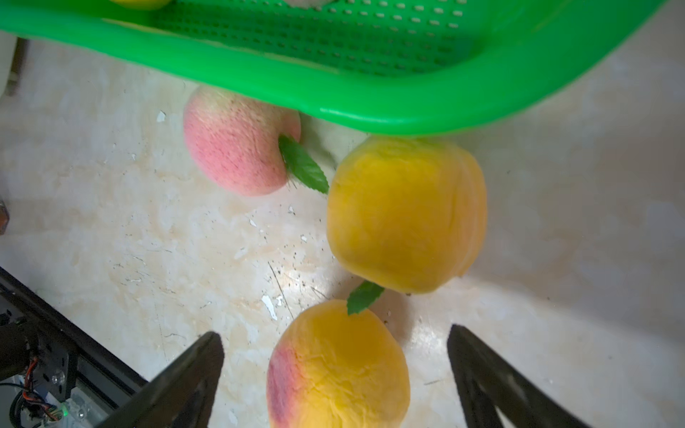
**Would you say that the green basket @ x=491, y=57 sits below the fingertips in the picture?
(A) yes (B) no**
B

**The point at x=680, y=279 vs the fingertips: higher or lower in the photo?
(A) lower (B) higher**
B

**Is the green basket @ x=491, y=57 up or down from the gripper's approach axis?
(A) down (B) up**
B

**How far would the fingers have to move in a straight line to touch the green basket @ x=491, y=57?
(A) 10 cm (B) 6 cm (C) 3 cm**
A

